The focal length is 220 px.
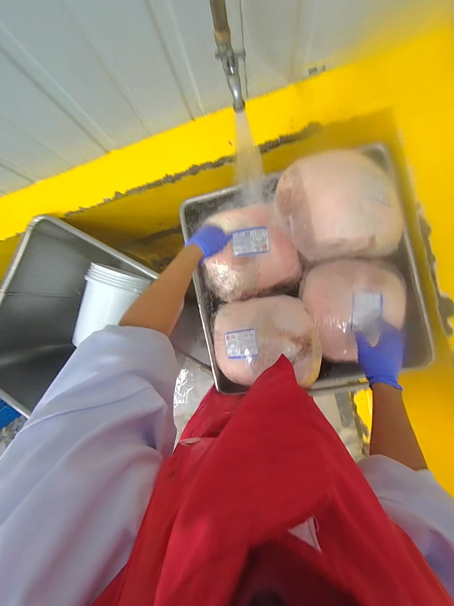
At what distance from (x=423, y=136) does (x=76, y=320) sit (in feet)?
4.860

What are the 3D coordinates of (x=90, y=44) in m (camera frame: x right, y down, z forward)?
(-0.292, -0.554, 0.462)

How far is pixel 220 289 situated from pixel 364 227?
415mm

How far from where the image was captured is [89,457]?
0.541 feet

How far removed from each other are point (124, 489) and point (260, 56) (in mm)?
865

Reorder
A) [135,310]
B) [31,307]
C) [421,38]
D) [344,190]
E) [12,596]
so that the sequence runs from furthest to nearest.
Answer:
[31,307] > [421,38] > [344,190] > [135,310] > [12,596]

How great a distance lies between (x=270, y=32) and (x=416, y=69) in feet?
1.267

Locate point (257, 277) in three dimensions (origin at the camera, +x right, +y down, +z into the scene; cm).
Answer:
(9.5, -7.9, 66.1)

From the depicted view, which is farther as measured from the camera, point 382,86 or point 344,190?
point 382,86

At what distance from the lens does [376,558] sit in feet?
0.328

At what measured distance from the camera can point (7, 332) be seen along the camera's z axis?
0.885 meters

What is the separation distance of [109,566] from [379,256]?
70.2 centimetres

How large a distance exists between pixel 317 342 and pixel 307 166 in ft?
1.461

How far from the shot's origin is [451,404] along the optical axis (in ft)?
1.998

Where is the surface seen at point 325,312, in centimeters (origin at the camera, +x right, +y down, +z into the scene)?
(28.3, 2.8, 62.3)

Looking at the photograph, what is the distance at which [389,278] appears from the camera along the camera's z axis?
1.915ft

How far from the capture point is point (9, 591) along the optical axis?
4.33 inches

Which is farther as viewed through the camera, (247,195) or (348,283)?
(247,195)

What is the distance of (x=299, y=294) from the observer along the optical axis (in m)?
0.677

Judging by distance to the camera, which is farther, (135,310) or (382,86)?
(382,86)

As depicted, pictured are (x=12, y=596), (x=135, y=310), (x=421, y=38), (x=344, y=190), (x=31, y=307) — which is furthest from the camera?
(x=31, y=307)

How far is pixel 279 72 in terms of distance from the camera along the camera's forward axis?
1.924 ft

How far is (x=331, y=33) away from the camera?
1.833ft
